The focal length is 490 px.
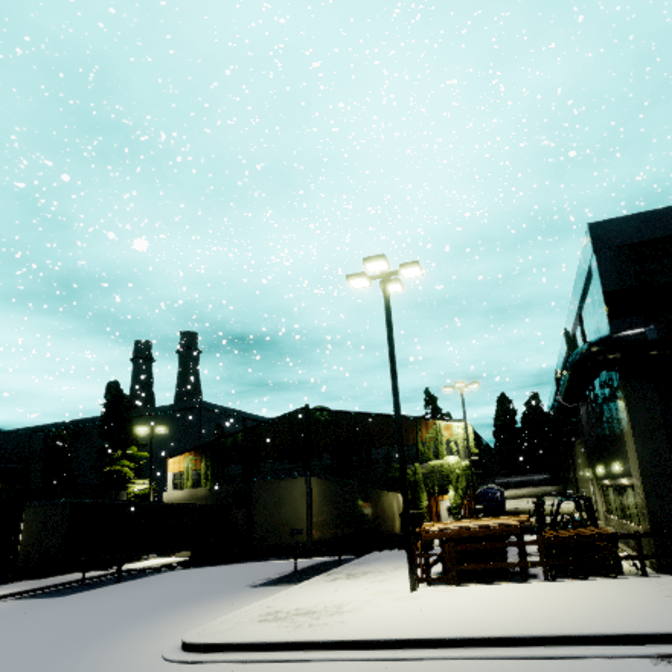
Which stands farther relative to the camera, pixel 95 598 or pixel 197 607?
pixel 95 598

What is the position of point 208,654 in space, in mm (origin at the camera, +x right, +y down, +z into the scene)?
(-2627, 6732, 9923)

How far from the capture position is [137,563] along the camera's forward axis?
114ft

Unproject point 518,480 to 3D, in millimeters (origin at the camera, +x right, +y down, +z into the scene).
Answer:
(15946, 12754, 39369)

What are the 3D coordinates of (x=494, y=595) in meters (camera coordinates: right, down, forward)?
(4.05, 6.64, 11.32)

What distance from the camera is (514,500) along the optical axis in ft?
97.4

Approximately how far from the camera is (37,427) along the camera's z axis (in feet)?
218

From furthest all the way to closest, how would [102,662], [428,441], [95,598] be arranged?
[428,441], [95,598], [102,662]

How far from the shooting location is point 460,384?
31510mm

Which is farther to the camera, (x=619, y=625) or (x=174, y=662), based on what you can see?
(x=174, y=662)

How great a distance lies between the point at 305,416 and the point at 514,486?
1897 cm

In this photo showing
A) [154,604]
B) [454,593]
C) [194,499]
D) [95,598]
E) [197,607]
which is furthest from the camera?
[194,499]

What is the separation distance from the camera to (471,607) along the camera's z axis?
10.4 m

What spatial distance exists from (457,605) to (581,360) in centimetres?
840

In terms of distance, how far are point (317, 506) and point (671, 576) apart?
1264 centimetres

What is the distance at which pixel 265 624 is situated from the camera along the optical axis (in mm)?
11173

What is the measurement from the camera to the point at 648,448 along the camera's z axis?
1308cm

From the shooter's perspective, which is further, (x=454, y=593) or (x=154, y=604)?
(x=154, y=604)

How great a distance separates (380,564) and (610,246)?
48.9 feet

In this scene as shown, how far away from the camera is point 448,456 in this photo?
31824 mm

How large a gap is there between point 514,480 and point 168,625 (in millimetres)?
33236

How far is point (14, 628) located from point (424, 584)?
1296 cm

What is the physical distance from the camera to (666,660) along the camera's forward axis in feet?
21.5
